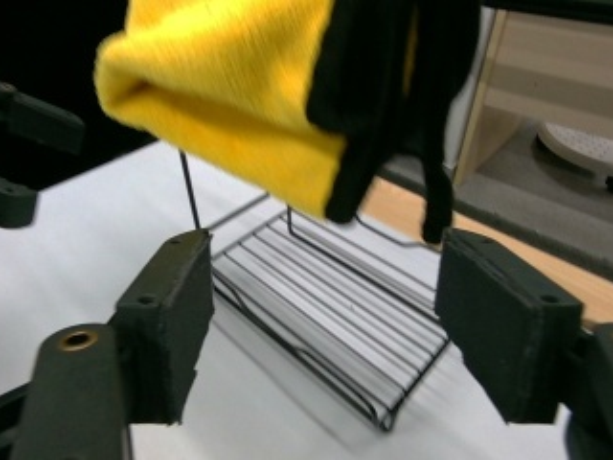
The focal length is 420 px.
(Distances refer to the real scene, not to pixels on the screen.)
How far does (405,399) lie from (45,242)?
39.0cm

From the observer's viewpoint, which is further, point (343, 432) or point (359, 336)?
point (359, 336)

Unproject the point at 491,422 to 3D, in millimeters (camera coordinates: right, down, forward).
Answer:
(128, 134, 293)

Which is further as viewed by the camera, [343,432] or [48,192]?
[48,192]

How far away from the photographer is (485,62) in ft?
4.27

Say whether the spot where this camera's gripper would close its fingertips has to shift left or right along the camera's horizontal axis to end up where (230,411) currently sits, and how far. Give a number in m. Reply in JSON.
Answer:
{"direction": "left", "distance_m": 0.058}

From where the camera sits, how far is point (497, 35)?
124.9cm

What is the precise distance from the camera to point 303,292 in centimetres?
38.2

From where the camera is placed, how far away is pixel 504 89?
1321mm

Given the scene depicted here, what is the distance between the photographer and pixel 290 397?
0.998 feet

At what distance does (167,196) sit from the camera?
0.49m

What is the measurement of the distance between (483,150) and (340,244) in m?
1.41

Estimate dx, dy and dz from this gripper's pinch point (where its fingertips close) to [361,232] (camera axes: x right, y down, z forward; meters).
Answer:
(0.053, -0.003, 0.333)

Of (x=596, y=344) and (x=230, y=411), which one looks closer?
(x=596, y=344)

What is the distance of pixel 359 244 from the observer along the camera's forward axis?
0.43m

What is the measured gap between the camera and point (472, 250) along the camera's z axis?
9.3 centimetres

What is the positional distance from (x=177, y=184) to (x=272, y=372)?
0.947 ft

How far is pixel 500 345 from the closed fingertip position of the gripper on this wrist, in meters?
0.05

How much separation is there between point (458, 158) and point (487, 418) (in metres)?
1.35

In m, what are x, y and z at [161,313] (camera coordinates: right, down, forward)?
(-0.024, 0.014, 0.067)

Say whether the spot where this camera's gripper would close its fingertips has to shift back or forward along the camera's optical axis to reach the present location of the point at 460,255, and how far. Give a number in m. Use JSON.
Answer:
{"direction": "back", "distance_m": 0.019}

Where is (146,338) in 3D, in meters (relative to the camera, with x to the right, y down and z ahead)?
(-0.026, 0.018, 0.067)

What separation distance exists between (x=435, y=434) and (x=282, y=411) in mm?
106

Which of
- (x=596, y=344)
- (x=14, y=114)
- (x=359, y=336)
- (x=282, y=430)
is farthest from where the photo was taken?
(x=359, y=336)

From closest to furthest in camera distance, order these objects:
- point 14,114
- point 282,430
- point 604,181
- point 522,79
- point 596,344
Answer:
1. point 596,344
2. point 14,114
3. point 282,430
4. point 522,79
5. point 604,181

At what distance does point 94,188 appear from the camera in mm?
508

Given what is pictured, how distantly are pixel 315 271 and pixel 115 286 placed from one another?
0.19 metres
